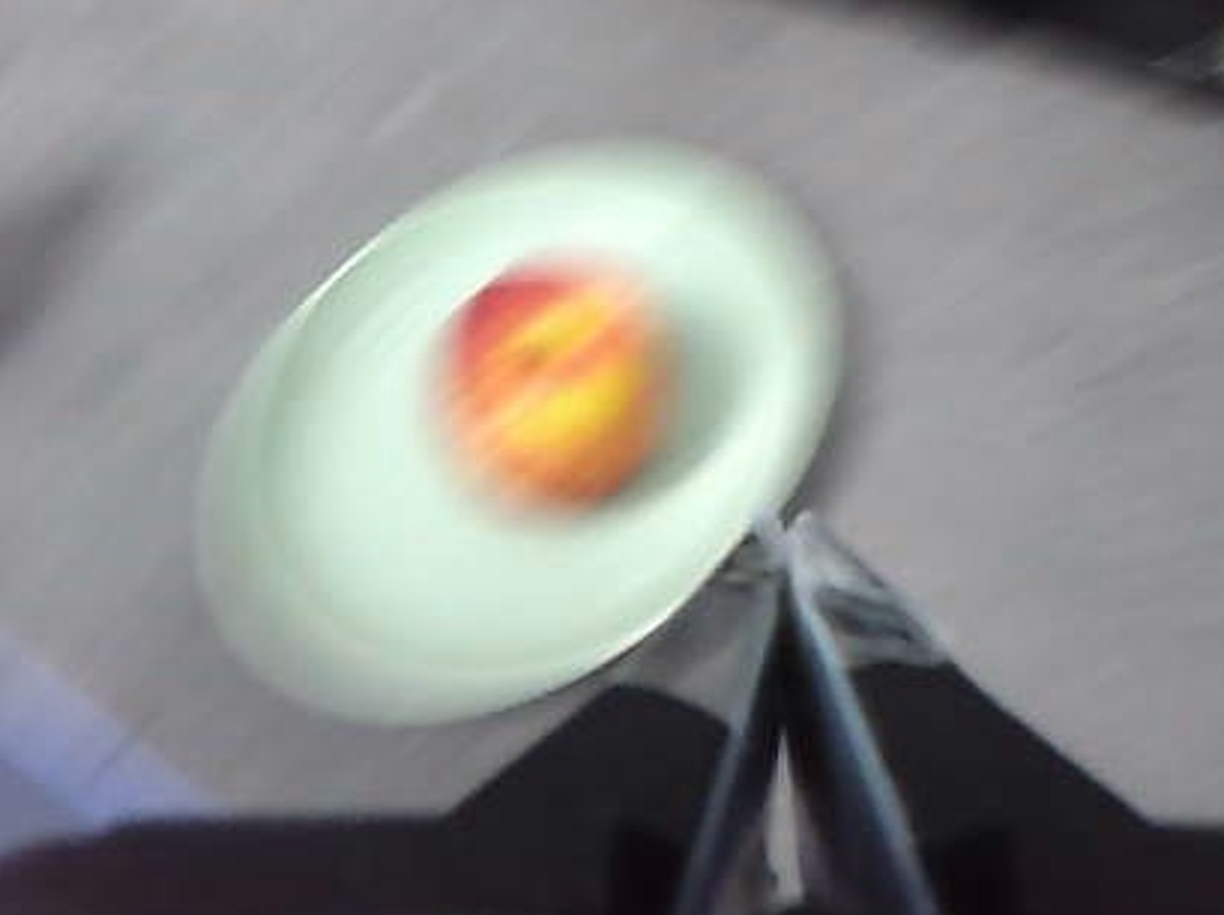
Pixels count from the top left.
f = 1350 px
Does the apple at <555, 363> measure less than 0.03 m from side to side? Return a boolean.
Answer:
false
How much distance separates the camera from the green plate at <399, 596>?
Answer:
The depth is 44 cm.
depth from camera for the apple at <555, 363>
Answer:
The camera is 40 cm from the apple at <555, 363>.
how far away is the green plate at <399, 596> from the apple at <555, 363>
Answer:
Roughly 10 cm in a straight line.
